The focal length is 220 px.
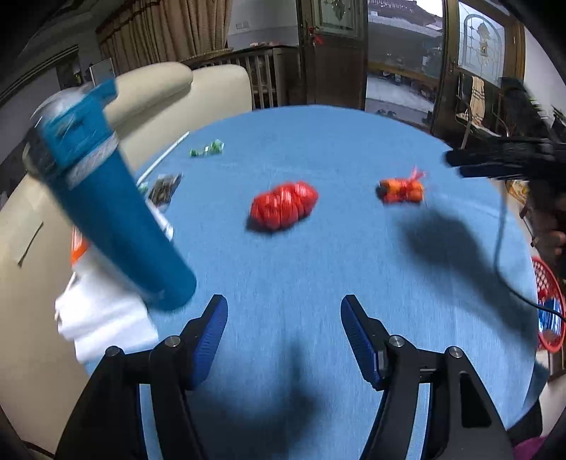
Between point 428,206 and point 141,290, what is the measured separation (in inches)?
16.23

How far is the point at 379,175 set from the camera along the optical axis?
353mm

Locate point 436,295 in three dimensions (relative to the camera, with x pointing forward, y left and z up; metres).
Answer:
(0.201, -0.179, -0.061)

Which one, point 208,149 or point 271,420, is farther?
point 208,149

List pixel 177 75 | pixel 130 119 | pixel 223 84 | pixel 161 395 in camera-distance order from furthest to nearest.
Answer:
1. pixel 223 84
2. pixel 177 75
3. pixel 130 119
4. pixel 161 395

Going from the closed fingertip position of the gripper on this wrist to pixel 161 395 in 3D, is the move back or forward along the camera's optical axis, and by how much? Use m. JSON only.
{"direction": "back", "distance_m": 0.084}

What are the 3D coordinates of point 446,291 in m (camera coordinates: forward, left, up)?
(0.202, -0.197, -0.058)

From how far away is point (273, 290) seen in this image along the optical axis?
0.755 ft

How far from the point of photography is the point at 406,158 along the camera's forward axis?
15.36 inches

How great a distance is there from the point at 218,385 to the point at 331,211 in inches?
10.23

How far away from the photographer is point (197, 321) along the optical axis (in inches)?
3.50

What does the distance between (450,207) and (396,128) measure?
1.112 feet

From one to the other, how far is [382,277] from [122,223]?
0.853ft

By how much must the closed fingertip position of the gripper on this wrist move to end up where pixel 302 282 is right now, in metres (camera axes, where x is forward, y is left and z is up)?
(0.103, -0.022, -0.008)

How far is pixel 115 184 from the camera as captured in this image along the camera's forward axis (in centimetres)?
12.2

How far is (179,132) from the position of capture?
0.555 m

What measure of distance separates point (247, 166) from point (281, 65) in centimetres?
183.2

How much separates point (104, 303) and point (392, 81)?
10.059ft

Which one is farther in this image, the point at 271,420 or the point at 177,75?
the point at 177,75

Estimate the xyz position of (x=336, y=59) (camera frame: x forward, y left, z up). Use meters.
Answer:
(1.400, -0.498, 1.659)

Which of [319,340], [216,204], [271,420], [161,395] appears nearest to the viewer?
[161,395]

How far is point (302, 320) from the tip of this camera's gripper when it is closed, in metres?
0.088

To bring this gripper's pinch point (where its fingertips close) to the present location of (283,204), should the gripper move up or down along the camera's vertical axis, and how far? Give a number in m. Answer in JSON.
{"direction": "up", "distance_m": 0.078}

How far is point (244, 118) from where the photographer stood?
1.923 feet

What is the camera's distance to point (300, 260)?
253mm

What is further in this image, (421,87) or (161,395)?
(421,87)

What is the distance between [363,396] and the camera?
0.493ft
